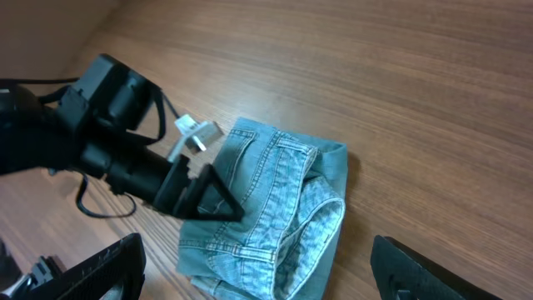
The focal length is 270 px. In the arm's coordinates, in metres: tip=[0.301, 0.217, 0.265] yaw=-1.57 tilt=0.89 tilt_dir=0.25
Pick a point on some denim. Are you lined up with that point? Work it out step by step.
Denim: at (260, 257)
Spot straight below the gripper: (327, 264)
Gap right in the picture ≈ -0.065 m
Gap up in the picture ≈ 0.006 m
Picture right, in the arm's axes = (cos(yaw), sin(yaw)) = (cos(-1.57), sin(-1.57)) = (0.001, -1.000)
Picture up, in the arm's axes = (-sin(yaw), cos(yaw)) = (1.000, 0.001)
Move = gap right × picture right + gap up × picture up = -0.065 × (0.001, -1.000) + 0.006 × (1.000, 0.001) = (0.006, 0.065) m
Target = tip + move = (0.301, 0.217) + (0.006, 0.065) = (0.307, 0.282) m
Length of the move = √(0.006² + 0.065²) = 0.065 m
Lined up (within 0.02 m)? 0.065 ≥ 0.02, so no
